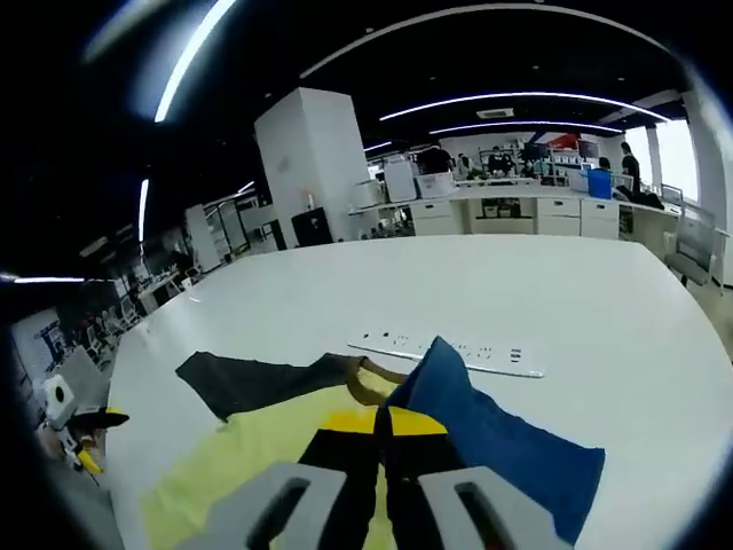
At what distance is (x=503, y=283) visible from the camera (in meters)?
0.438

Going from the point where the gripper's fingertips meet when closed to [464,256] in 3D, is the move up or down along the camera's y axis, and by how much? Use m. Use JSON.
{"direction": "up", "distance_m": 0.153}

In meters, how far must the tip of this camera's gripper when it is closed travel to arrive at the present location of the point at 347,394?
0.171

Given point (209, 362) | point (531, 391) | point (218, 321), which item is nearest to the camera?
point (531, 391)

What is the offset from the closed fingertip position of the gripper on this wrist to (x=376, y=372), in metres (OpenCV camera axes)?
(-0.014, 0.049, 0.173)

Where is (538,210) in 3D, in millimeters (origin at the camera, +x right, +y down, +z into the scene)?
(1270, -650, 1528)

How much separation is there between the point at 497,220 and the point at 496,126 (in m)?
3.044

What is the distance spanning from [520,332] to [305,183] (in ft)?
8.703

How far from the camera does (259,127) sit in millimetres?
2320

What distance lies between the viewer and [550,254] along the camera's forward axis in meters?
0.503

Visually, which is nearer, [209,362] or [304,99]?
[209,362]

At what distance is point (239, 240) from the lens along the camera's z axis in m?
5.419

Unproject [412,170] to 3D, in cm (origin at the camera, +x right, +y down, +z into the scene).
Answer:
(31.6, -111.4, 199.2)

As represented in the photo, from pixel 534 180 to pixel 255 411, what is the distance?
17.217 ft

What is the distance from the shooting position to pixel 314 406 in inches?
10.56

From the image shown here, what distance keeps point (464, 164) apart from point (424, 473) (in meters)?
6.239

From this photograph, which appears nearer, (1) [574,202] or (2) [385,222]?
(1) [574,202]

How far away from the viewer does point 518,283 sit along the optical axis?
42.2 cm

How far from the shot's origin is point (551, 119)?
3.396 metres

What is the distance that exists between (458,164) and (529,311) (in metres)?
5.923

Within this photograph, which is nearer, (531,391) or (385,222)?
(531,391)

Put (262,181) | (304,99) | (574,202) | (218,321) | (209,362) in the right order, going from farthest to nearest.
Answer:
(262,181), (304,99), (574,202), (218,321), (209,362)

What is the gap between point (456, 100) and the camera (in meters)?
3.177

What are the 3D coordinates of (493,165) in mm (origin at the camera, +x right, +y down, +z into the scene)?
(2388, -2638, 4126)

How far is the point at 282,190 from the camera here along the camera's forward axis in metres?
2.622

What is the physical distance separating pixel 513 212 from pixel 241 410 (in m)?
4.486

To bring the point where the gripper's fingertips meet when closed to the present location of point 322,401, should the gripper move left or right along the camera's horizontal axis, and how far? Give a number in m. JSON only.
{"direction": "left", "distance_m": 0.081}
